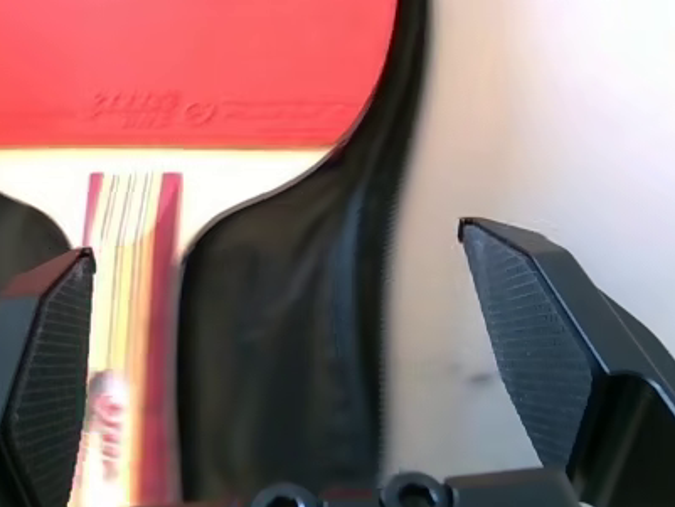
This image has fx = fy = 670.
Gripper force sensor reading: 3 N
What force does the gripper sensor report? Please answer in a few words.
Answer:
3 N
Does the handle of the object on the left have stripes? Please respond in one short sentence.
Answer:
Yes, the handle has stripes running along its length.
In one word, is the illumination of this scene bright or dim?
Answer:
Bright
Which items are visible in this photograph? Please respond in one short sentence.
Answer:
A table tennis paddle, a black case and the dark jaws of a gripper are visible on a pale surface.
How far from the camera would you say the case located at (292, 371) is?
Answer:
Approx. 0.186m
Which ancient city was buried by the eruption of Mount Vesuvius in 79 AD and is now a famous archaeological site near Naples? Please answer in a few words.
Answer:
Pompeii
